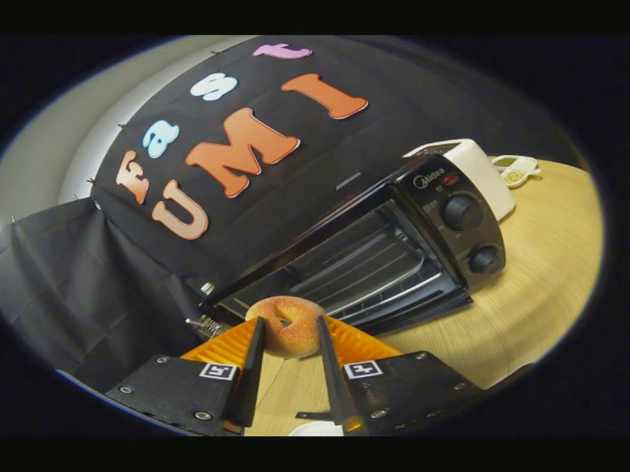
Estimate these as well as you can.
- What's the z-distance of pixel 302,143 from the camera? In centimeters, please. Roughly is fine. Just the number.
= 71
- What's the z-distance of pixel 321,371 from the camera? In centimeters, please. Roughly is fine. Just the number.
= 23
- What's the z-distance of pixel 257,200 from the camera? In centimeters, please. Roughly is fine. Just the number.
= 82
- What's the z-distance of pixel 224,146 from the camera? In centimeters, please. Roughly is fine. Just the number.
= 72
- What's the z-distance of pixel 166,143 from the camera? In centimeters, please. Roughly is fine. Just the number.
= 71
